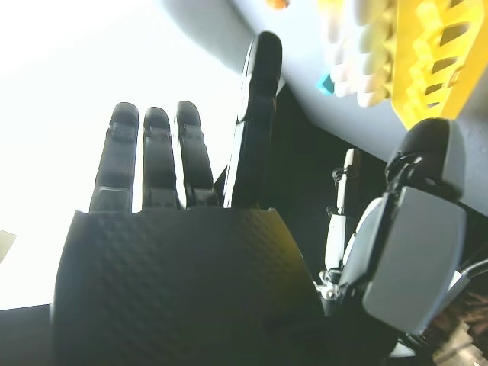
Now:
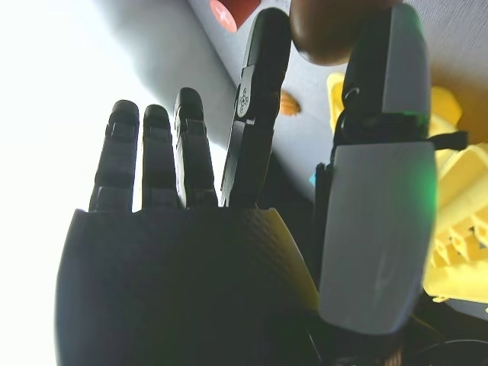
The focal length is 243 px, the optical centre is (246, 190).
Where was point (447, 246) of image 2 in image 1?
[421, 74]
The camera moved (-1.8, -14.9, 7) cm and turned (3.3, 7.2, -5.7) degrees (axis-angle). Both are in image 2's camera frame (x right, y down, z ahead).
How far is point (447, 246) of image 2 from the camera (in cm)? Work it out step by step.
Same point in image 1: (421, 74)
Lens distortion: too large to triangulate
Estimated depth ≈ 22.1 cm
